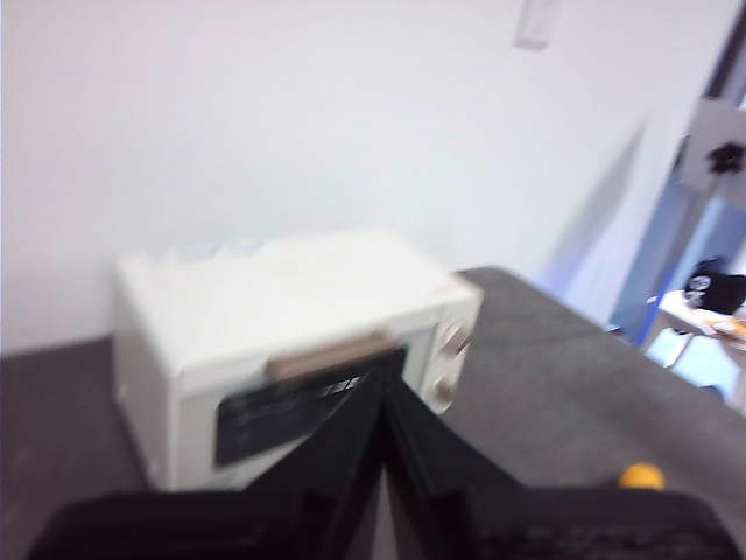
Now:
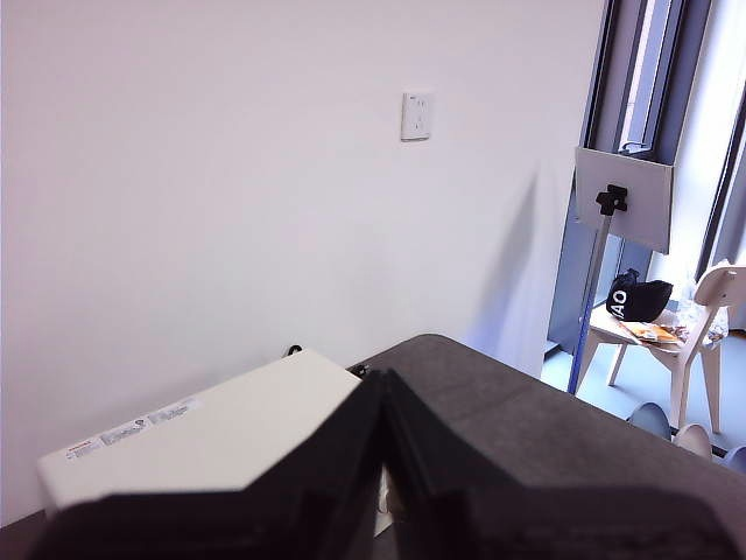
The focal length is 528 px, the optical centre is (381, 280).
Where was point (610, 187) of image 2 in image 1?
[725, 145]
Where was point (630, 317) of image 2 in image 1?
[706, 305]
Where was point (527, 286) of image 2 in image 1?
[606, 246]
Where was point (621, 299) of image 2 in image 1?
[700, 285]
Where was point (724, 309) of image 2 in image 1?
out of view
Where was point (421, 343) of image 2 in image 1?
[487, 274]
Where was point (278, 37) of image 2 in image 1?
out of view
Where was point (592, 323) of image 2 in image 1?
[662, 307]
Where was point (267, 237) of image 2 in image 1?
[359, 114]
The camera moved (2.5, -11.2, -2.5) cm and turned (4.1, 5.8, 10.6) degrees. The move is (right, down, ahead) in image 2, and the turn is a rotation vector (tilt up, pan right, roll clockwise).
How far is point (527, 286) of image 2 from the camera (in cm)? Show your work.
Match in image 1: (606, 246)
Lens distortion: small
Without the rotation = (606, 246) rotated by (-4.1, -5.8, -10.6) degrees = (539, 250)
Parallax in y = 250 - 286 = -36 px
Pixels from centre = 250 - 280 = -30 px
Depth = (focal length * move down - pixels from centre * move ahead) / parallax = (528 * (-11.2) - (-30) * (-2.5)) / (-36) = (-5913.6 - 75) / (-36) = -5988.6 / (-36) = 166.4 cm
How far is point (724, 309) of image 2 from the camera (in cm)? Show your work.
Match in image 1: out of view, so can't triangulate
Estimated depth ≈ 193.4 cm
